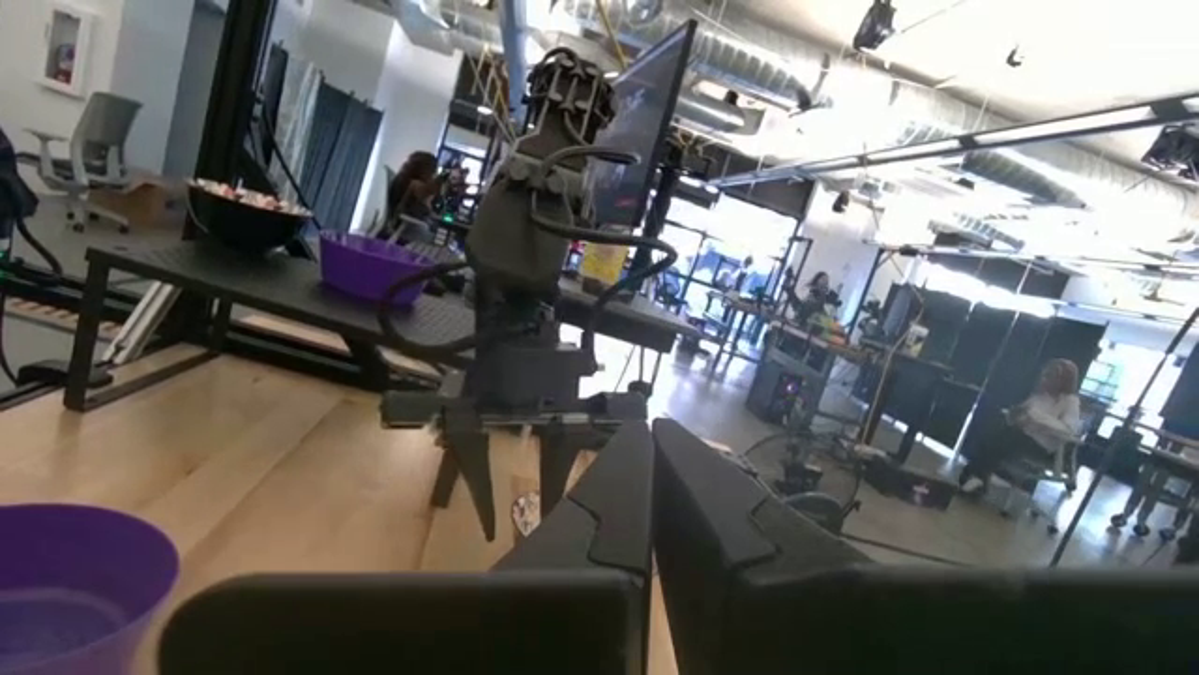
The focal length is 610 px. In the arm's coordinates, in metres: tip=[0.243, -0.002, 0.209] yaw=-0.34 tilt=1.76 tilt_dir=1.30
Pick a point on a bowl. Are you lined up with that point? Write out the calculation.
Bowl: pixel (88, 561)
Where the gripper would land, going straight down: below the picture
Error right in the picture ~ -0.219 m
Error up in the picture ~ 0.187 m
Picture right, in the arm's axes = (cos(yaw), sin(yaw)) = (cos(-0.34), sin(-0.34)) = (0.943, -0.333)
Picture up, in the arm's axes = (-sin(yaw), cos(yaw)) = (0.333, 0.943)
Move = error right * picture right + error up * picture up = -0.219 * (0.943, -0.333) + 0.187 * (0.333, 0.943) = (-0.144, 0.249) m
Target = tip + move = (0.243, -0.002) + (-0.144, 0.249) = (0.099, 0.247) m
Length of the move = sqrt((-0.144)**2 + 0.249**2) = 0.288 m
Lined up (within 0.02 m)? 0.288 >= 0.02, so no
